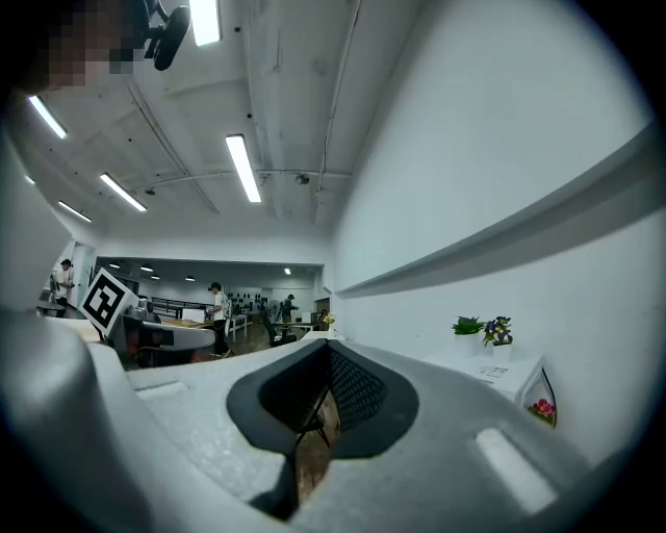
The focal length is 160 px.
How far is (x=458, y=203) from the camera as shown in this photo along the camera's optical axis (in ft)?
1.77

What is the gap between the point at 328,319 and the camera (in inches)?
86.99

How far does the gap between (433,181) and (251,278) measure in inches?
201.74

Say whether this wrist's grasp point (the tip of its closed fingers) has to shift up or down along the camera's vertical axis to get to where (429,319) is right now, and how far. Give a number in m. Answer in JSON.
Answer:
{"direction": "down", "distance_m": 0.295}

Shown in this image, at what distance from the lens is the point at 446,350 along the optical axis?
726 millimetres

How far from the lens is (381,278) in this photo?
1.50m

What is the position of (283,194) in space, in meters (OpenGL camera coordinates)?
(-0.851, 1.258, -2.589)

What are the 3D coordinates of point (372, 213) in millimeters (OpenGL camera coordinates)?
(387, 494, -1451)

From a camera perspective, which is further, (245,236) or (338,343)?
(245,236)

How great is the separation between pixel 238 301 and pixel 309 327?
2.87 metres

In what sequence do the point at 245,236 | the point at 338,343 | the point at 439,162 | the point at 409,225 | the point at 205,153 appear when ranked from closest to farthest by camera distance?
1. the point at 338,343
2. the point at 439,162
3. the point at 409,225
4. the point at 205,153
5. the point at 245,236

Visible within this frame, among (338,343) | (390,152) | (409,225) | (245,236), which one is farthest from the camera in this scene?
(245,236)

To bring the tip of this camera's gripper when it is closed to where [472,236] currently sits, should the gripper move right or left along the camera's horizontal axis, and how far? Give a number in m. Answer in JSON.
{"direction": "right", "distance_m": 0.578}

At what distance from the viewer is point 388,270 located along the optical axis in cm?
115.7

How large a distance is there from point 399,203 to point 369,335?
150.7 centimetres

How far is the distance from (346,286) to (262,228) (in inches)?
91.72

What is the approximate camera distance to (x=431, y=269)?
0.90m

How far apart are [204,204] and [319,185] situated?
2.88m

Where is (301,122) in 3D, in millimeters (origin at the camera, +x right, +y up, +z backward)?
(-345, 1622, -1411)

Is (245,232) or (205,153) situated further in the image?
(245,232)

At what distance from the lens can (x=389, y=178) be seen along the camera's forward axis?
3.597 feet

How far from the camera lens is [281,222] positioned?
341.3 cm

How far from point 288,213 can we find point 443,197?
3145 millimetres

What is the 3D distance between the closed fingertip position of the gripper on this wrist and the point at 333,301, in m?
3.23

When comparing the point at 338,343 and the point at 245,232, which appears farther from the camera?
the point at 245,232

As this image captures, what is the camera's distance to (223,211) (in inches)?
125.41

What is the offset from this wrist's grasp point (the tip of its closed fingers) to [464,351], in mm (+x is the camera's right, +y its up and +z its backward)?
(544, -296, -372)
